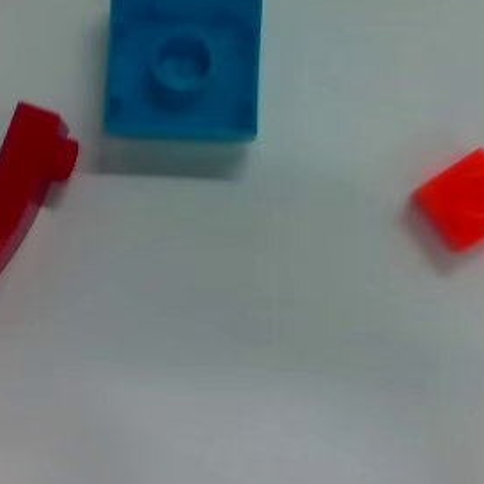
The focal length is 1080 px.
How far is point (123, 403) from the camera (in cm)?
22.1
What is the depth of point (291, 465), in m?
0.218
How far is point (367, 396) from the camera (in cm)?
21.9
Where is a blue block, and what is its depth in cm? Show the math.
Position in the image: (185, 43)
Edges: (109, 58), (257, 64)
Apparent size = √((257 − 109)² + (64 − 58)²) = 148 px
Actual size ≈ 3.1 cm
Distance = focal length × actual size ÷ apparent size = 1080 × 3.1 ÷ 148 = 22.6 cm
